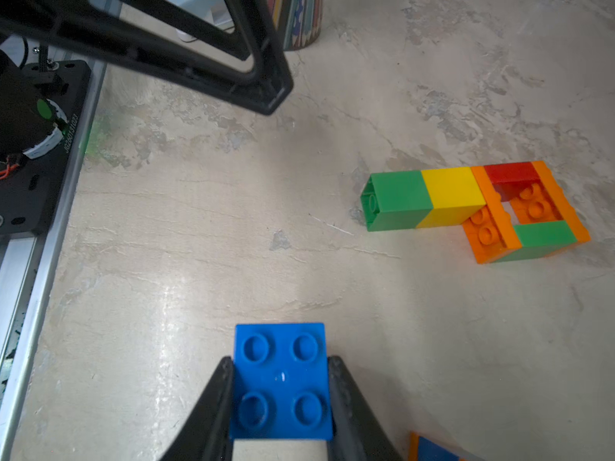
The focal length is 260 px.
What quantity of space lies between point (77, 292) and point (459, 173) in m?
0.301

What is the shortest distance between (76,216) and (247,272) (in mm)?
156

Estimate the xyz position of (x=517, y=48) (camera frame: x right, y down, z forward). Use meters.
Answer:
(0.248, -0.203, 0.338)

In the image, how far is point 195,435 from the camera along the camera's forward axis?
6.0 cm

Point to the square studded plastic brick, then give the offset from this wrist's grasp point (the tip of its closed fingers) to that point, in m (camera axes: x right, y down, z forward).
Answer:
(280, 382), offset (0.000, 0.000, -0.004)

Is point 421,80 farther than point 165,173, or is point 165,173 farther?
point 421,80

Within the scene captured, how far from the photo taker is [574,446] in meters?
0.175

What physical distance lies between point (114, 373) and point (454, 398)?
0.223 metres

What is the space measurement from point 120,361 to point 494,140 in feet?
1.200

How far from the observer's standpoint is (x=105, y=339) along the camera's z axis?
168 millimetres

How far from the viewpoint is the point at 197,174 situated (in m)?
0.227

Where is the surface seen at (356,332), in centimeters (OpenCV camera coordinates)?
(3.3, 6.7, 18.8)

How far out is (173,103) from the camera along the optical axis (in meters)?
0.259

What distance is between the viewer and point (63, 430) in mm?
146

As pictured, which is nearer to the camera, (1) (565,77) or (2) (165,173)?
(2) (165,173)

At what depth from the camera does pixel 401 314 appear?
196 mm

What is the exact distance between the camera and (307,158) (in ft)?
0.804

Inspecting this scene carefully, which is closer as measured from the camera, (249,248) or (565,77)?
(249,248)
